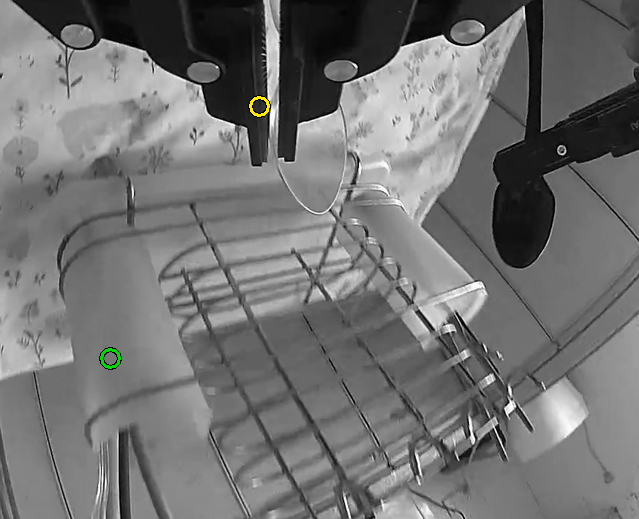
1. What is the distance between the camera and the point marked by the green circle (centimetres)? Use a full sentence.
Relative to the camera, the point marked by the green circle sits at a depth of 15.7 centimetres.
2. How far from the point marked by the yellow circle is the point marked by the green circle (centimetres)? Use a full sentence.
The vector from the point marked by the green circle to the point marked by the yellow circle has a length of 12.6 centimetres.
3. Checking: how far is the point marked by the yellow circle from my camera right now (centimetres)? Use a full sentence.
The distance from the camera to the point marked by the yellow circle is 9.7 centimetres.
